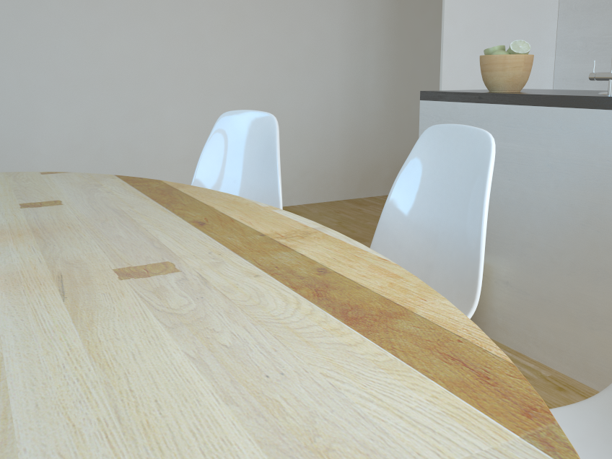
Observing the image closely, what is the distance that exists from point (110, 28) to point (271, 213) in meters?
3.32

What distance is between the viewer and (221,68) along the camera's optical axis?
15.1 feet

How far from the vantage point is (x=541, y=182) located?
2.20 meters

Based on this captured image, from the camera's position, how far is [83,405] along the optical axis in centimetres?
59

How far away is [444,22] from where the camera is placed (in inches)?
148

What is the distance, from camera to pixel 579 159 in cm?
205

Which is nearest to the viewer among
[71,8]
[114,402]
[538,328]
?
[114,402]

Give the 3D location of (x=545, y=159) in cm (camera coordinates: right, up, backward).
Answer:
(82, 24, -217)

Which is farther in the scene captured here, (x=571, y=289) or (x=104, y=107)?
(x=104, y=107)

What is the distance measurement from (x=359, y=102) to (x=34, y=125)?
246 cm

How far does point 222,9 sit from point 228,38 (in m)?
0.20

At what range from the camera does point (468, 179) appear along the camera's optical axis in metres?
1.49

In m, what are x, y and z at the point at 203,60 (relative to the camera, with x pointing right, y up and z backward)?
(-0.73, 1.20, -4.51)

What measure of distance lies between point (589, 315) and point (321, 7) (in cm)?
349

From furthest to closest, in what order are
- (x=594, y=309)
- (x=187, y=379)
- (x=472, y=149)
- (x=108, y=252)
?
1. (x=594, y=309)
2. (x=472, y=149)
3. (x=108, y=252)
4. (x=187, y=379)

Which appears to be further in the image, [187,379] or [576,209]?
[576,209]

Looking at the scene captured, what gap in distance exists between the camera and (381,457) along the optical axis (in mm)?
504

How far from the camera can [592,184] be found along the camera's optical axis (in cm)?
202

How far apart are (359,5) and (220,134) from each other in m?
3.16

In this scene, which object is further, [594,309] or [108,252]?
[594,309]

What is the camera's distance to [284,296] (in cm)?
87

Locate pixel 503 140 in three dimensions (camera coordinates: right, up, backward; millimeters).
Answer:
(727, 328, -2335)

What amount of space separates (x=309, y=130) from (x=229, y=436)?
15.0 ft
